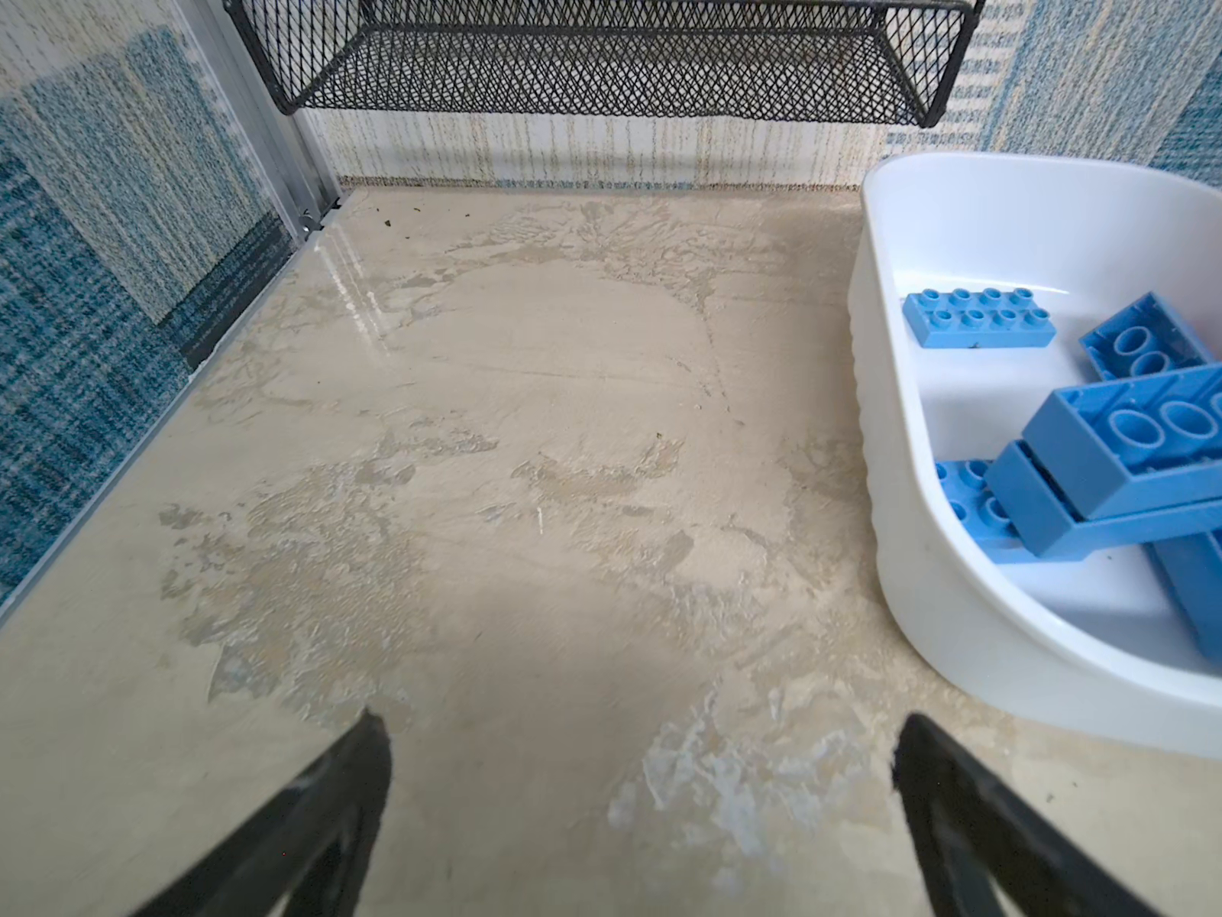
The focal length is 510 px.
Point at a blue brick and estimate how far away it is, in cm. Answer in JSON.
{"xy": [1192, 434], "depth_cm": 14.2}
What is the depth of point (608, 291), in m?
0.30
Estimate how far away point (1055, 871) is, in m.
0.06
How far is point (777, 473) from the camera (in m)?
0.22
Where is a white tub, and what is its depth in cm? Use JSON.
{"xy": [1065, 641], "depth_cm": 11.0}
